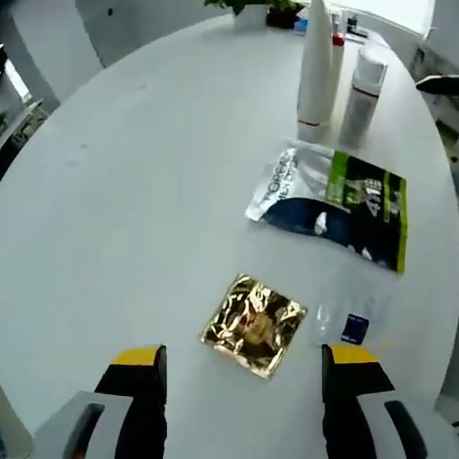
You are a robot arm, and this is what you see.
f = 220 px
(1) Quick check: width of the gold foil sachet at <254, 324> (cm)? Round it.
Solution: 6 centimetres
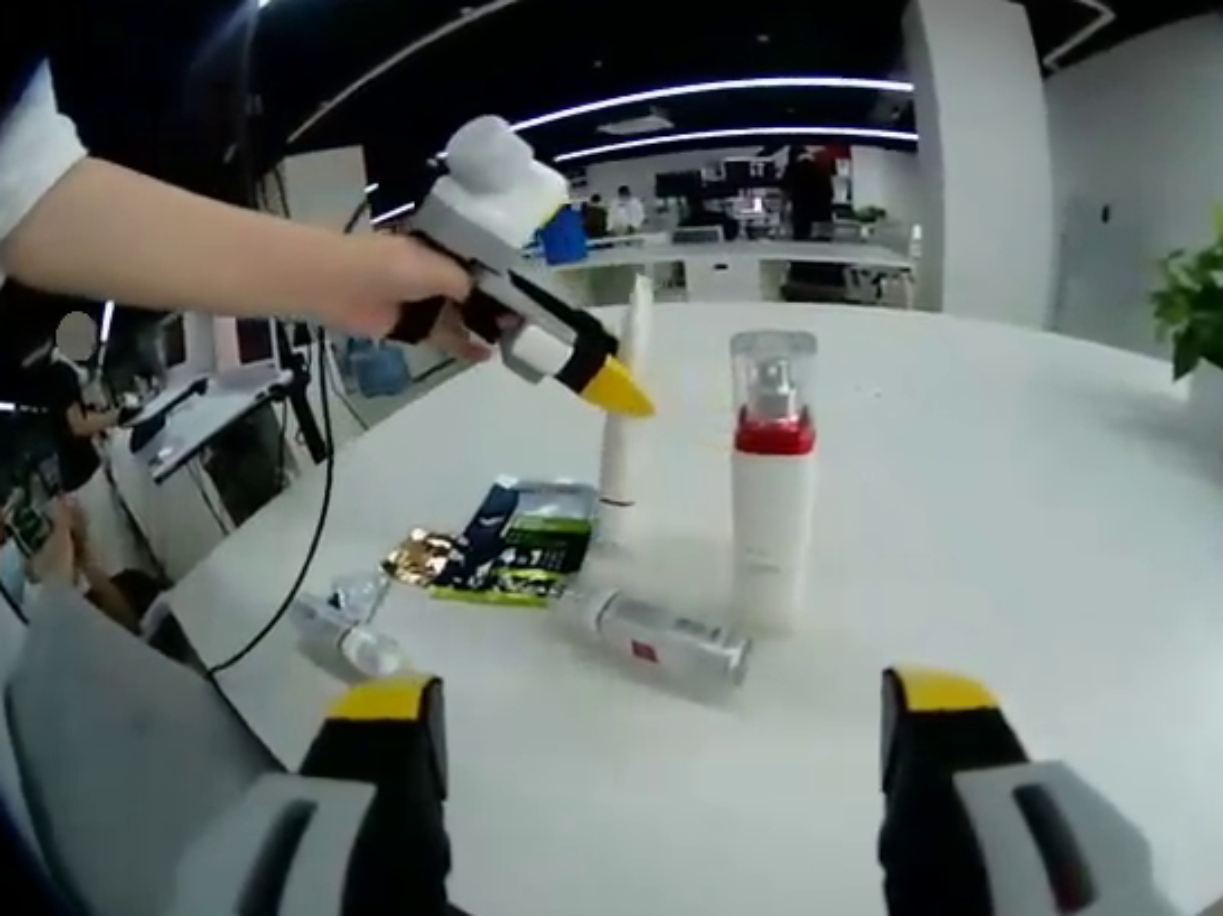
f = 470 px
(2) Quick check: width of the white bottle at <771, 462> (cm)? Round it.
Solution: 4 centimetres
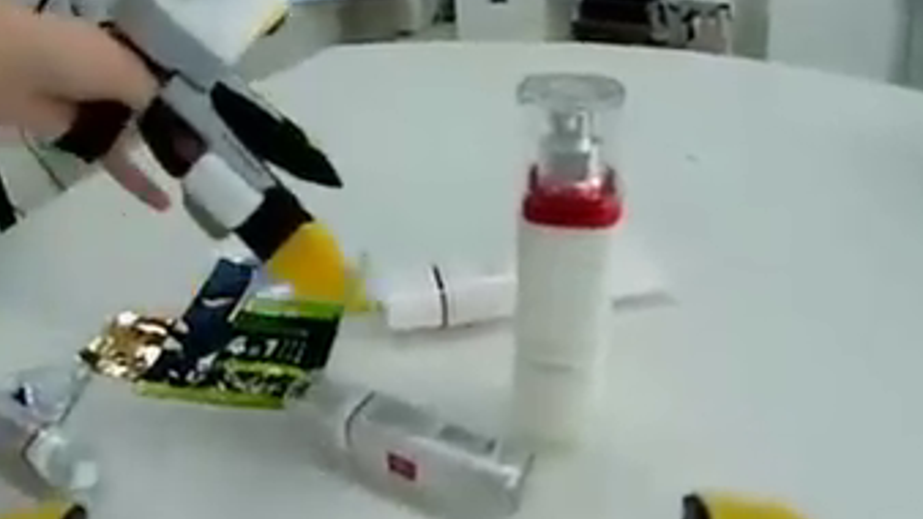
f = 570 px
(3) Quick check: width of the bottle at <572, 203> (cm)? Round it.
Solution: 4 centimetres
